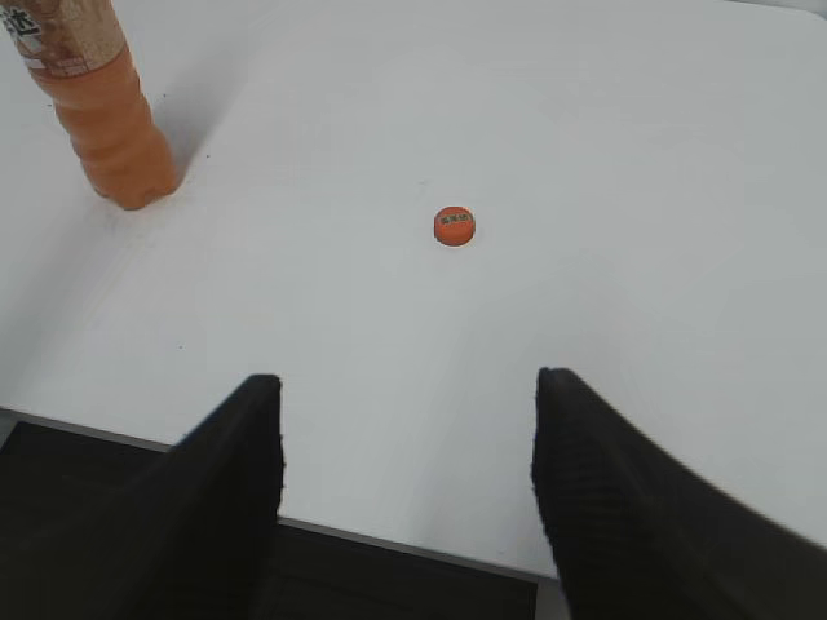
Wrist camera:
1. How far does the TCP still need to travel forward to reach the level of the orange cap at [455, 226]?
12.5 in
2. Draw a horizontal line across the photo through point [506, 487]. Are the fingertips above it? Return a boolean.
true
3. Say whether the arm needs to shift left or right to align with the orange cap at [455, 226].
right
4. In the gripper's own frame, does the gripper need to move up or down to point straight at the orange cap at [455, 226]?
down
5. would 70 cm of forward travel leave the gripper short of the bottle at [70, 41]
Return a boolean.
false
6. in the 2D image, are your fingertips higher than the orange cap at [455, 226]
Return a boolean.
false
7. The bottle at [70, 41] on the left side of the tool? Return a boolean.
true
